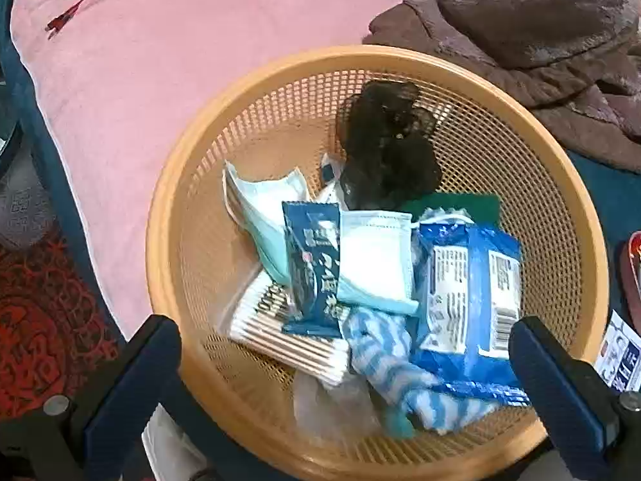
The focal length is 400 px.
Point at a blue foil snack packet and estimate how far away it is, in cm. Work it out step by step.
Pixel: (312, 223)
Opposite edges: (311, 202), (311, 334)
Size in the image = 334 − 202 = 132 px
True size ≈ 7.7 cm
Distance = focal length × true size ÷ size in the image = 400 × 7.7 ÷ 132 = 23.3 cm
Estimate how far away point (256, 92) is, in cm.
23.8
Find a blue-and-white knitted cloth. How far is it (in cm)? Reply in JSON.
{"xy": [380, 340], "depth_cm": 20.8}
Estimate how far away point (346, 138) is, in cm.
25.3
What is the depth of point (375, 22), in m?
0.398
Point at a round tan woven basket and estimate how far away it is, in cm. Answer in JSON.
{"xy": [270, 122], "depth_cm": 26.0}
